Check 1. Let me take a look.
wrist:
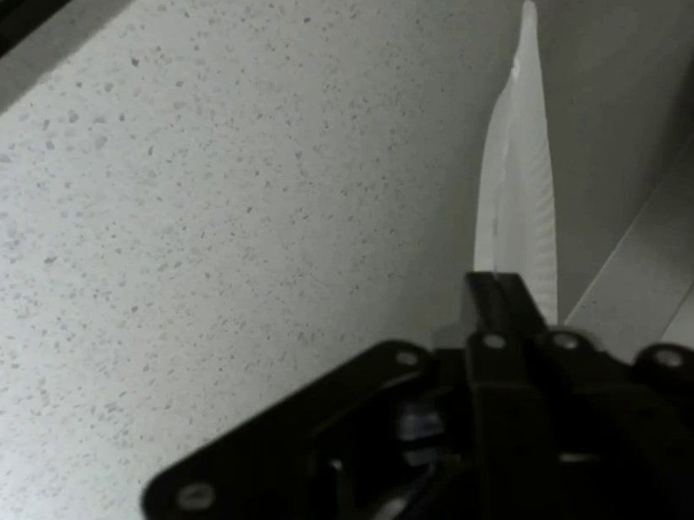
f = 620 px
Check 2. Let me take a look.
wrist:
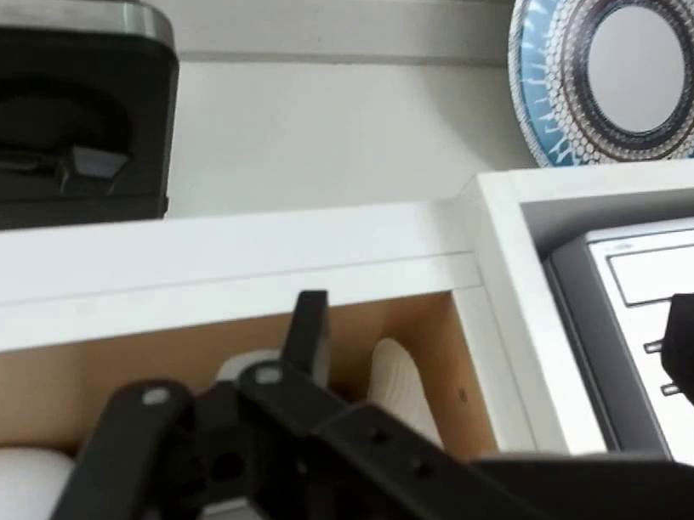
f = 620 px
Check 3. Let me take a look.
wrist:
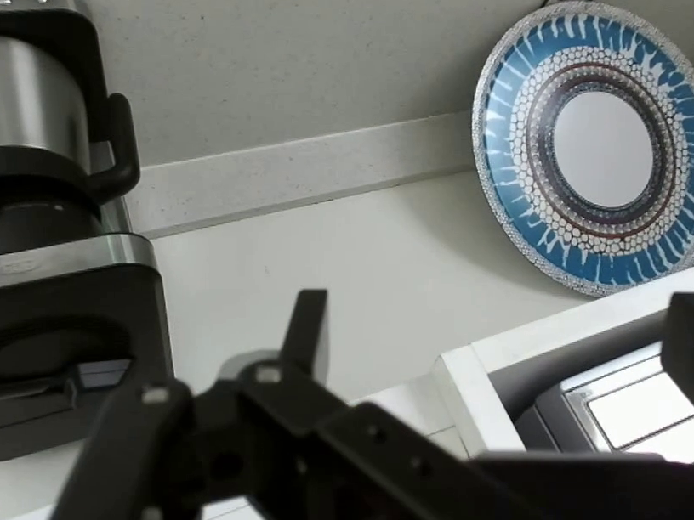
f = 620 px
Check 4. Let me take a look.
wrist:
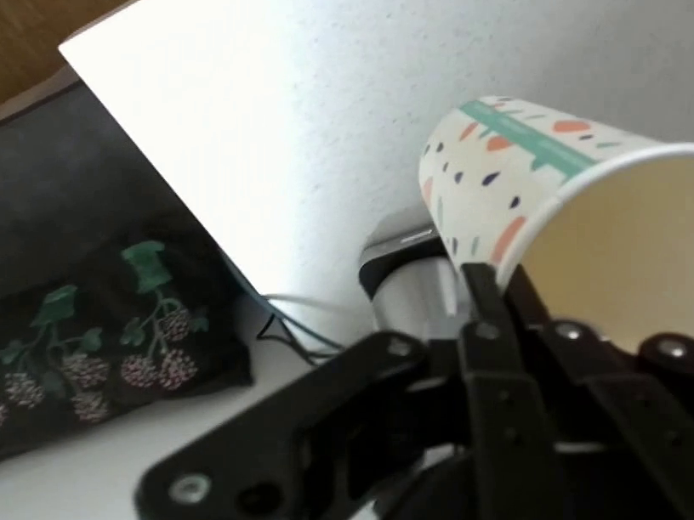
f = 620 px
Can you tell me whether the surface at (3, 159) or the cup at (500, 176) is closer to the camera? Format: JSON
{"value": "cup at (500, 176)"}
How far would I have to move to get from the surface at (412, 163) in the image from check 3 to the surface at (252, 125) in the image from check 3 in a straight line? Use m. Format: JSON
{"value_m": 0.236}
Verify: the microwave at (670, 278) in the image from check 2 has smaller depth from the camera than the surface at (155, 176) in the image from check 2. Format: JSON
{"value": true}
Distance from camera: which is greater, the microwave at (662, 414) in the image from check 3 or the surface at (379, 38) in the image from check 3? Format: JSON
{"value": "surface at (379, 38) in the image from check 3"}
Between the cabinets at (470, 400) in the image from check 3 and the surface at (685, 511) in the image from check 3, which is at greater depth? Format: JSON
{"value": "cabinets at (470, 400) in the image from check 3"}
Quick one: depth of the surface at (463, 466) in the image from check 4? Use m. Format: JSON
{"value_m": 0.089}
